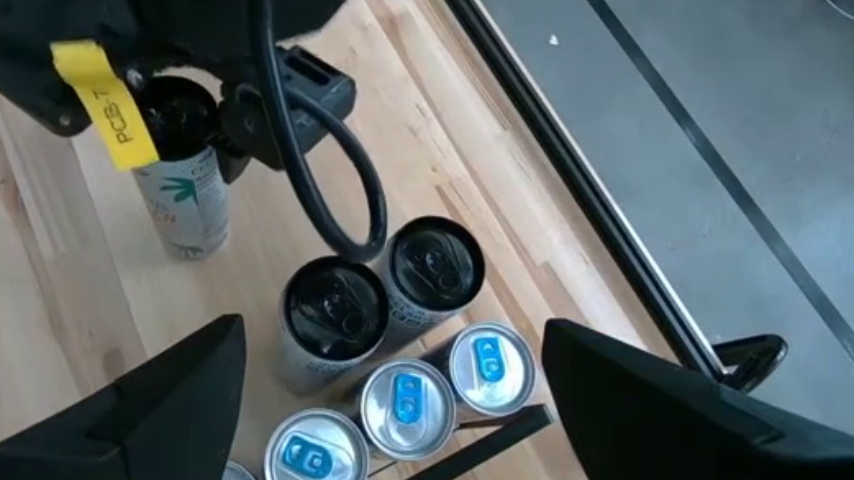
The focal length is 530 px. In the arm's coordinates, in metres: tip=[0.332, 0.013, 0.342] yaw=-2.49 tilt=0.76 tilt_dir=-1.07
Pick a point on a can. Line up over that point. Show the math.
Can: pixel (317, 459)
Where the gripper would land: (327, 411)
Error right in the image ≈ -0.005 m
Error up in the image ≈ -0.023 m
Image right, in the arm's axes = (cos(yaw), sin(yaw)) = (cos(-2.49), sin(-2.49)) = (-0.795, -0.606)
Image up, in the arm's axes = (-sin(yaw), cos(yaw)) = (0.606, -0.795)
Move = error right × image right + error up × image up = -0.005 × (-0.795, -0.606) + (-0.023) × (0.606, -0.795) = (-0.010, 0.021) m
Target = tip + move = (0.332, 0.013) + (-0.010, 0.021) = (0.322, 0.034) m
Distance to move = √((-0.010)² + 0.021²) = 0.023 m
Lined up before the move (within 0.02 m)? 0.023 ≥ 0.02, so no
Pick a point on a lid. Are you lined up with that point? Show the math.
Lid: pixel (436, 253)
Where the gripper would land: (327, 411)
Error right in the image ≈ 0.056 m
Error up in the image ≈ 0.083 m
Image right, in the arm's axes = (cos(yaw), sin(yaw)) = (cos(-2.49), sin(-2.49)) = (-0.795, -0.606)
Image up, in the arm's axes = (-sin(yaw), cos(yaw)) = (0.606, -0.795)
Move = error right × image right + error up × image up = 0.056 × (-0.795, -0.606) + 0.083 × (0.606, -0.795) = (0.006, -0.100) m
Target = tip + move = (0.332, 0.013) + (0.006, -0.100) = (0.338, -0.087) m
Distance to move = √(0.006² + (-0.100)²) = 0.100 m
Lined up (within 0.02 m)? 0.100 ≥ 0.02, so no
